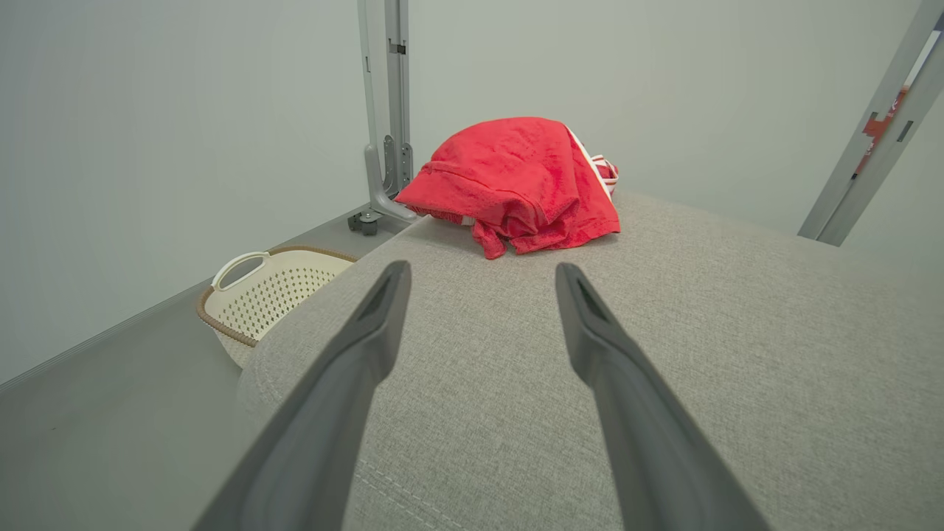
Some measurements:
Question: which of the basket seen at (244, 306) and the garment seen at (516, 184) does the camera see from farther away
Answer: basket

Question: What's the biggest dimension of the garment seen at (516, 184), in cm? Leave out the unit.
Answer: 22.2

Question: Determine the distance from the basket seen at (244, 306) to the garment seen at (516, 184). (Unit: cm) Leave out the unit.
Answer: 57.8

